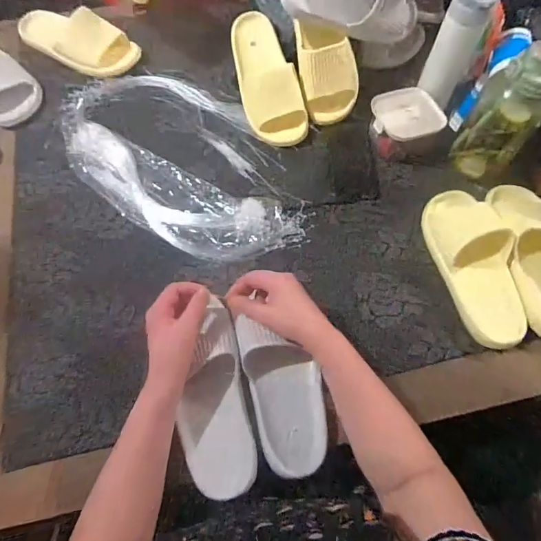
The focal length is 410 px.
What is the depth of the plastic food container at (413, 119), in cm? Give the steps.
Edge pixels: (370, 123), (447, 123)
Physical span across the line of sight ≈ 13.6 cm
Span in the image = 447 - 370 = 77 px
Distance from the camera = focal length × physical span / span in the image = 410 × 13.6 / 77 = 72.4 cm
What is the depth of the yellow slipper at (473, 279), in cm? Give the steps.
Edge pixels: (444, 191), (518, 344)
Physical span across the line of sight ≈ 25.6 cm
Span in the image = √((518 - 444)² + (344 - 191)²) = 170 px
Distance from the camera = focal length × physical span / span in the image = 410 × 25.6 / 170 = 61.7 cm
